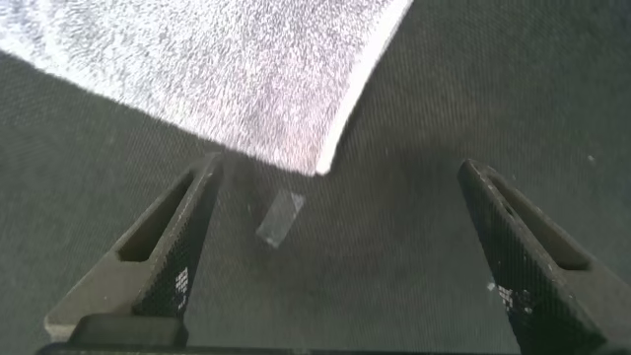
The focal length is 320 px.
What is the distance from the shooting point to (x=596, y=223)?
0.183 m

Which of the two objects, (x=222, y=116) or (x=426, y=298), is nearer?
(x=222, y=116)

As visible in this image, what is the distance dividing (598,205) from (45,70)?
0.903 feet

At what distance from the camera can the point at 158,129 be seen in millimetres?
140

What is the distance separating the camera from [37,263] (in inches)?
6.24

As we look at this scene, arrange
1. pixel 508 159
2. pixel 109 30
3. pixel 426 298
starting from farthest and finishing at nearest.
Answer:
pixel 426 298, pixel 508 159, pixel 109 30

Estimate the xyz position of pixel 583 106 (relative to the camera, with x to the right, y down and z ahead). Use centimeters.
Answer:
(13.3, -3.7, 15.6)

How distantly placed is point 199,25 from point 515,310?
0.142 meters

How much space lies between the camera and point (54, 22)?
114 mm

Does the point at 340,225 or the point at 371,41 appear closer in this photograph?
the point at 371,41

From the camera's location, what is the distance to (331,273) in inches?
6.97

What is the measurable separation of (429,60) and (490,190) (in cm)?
6.9

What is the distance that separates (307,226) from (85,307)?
0.357 ft

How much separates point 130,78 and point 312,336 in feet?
0.546

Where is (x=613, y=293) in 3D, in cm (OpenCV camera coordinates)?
(6.7, 2.5, 7.1)

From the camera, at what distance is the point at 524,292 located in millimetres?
84

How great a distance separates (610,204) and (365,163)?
14.7cm

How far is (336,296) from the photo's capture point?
183 mm

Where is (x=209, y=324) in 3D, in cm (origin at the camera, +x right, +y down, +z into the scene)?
(-5.9, 8.2, 18.2)

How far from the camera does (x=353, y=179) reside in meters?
0.158

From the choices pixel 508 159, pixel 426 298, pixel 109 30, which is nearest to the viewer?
pixel 109 30

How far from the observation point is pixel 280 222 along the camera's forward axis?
6.40 inches

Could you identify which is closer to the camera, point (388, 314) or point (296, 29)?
point (296, 29)
